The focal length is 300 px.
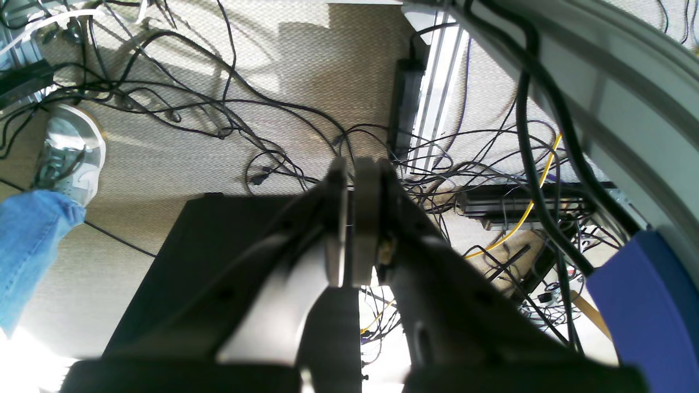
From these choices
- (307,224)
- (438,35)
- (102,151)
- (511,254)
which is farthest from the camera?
(511,254)

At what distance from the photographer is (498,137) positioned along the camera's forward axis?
27.86 inches

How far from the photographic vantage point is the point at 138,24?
0.520 metres

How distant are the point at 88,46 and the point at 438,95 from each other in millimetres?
670

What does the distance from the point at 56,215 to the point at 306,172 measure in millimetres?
532

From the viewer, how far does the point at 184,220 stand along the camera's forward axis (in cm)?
72.6

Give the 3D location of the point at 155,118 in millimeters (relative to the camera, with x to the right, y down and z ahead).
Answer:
(-437, -178, 646)

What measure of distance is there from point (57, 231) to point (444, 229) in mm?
971

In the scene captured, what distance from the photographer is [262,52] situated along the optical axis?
55.4 cm

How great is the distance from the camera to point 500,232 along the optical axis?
37.43 inches

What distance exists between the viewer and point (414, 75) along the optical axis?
1.809 ft

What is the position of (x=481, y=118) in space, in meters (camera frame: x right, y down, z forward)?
(0.288, -0.186, 0.674)

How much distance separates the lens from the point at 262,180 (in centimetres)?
76.0

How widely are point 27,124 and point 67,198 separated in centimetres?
18.6

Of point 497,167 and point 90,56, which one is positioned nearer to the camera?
point 90,56

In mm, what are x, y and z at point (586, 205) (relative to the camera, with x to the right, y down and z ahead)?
(688, 17, 877)

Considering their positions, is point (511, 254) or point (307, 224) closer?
point (307, 224)

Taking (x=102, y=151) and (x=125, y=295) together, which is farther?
(x=125, y=295)

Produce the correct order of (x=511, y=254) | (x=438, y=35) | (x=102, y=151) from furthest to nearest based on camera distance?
(x=511, y=254) > (x=102, y=151) > (x=438, y=35)

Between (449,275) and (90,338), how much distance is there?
1.853 metres

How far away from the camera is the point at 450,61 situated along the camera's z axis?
0.536 m

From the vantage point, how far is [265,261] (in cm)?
7.2

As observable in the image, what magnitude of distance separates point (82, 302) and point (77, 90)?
0.953 m
